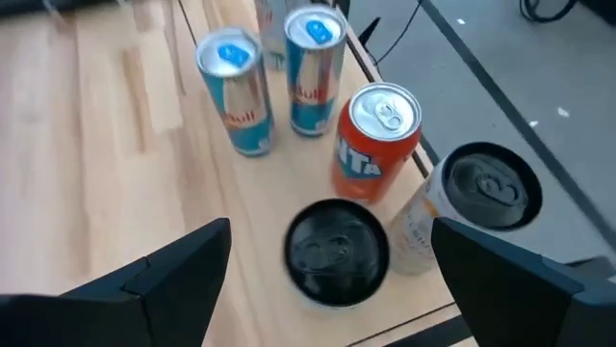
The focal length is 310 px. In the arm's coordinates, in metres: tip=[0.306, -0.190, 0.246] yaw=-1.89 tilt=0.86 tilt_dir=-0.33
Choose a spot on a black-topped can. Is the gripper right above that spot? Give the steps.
Black-topped can: at (479, 189)
Going straight down, the gripper lands at: (313, 303)
Error right in the image: about 0.087 m
Error up in the image: about 0.040 m
Image right, in the arm's axes = (cos(yaw), sin(yaw)) = (cos(-1.89), sin(-1.89)) = (-0.314, -0.949)
Image up, in the arm's axes = (-sin(yaw), cos(yaw)) = (0.949, -0.314)
Move = error right * image right + error up * image up = 0.087 * (-0.314, -0.949) + 0.040 * (0.949, -0.314) = (0.011, -0.095) m
Goal = tip + move = (0.306, -0.190) + (0.011, -0.095) = (0.317, -0.285) m
Distance to move = sqrt(0.011^2 + (-0.095)^2) = 0.096 m
Lined up (within 0.02 m)? 0.096 >= 0.02, so no
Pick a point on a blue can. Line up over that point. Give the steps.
Blue can: at (229, 52)
Going straight down, the gripper lands at: (313, 303)
Error right in the image: about -0.070 m
Error up in the image: about 0.167 m
Image right, in the arm's axes = (cos(yaw), sin(yaw)) = (cos(-1.89), sin(-1.89)) = (-0.314, -0.949)
Image up, in the arm's axes = (-sin(yaw), cos(yaw)) = (0.949, -0.314)
Move = error right * image right + error up * image up = -0.070 * (-0.314, -0.949) + 0.167 * (0.949, -0.314) = (0.180, 0.014) m
Goal = tip + move = (0.306, -0.190) + (0.180, 0.014) = (0.486, -0.176) m
Distance to move = sqrt(0.180^2 + 0.014^2) = 0.181 m
Already lined up (within 0.02 m)? 0.181 >= 0.02, so no
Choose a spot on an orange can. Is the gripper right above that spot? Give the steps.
Orange can: at (379, 121)
Going straight down, the gripper lands at: (313, 303)
Error right in the image: about 0.046 m
Error up in the image: about 0.110 m
Image right, in the arm's axes = (cos(yaw), sin(yaw)) = (cos(-1.89), sin(-1.89)) = (-0.314, -0.949)
Image up, in the arm's axes = (-sin(yaw), cos(yaw)) = (0.949, -0.314)
Move = error right * image right + error up * image up = 0.046 * (-0.314, -0.949) + 0.110 * (0.949, -0.314) = (0.090, -0.078) m
Goal = tip + move = (0.306, -0.190) + (0.090, -0.078) = (0.396, -0.268) m
Distance to move = sqrt(0.090^2 + (-0.078)^2) = 0.119 m
Lined up (within 0.02 m)? 0.119 >= 0.02, so no
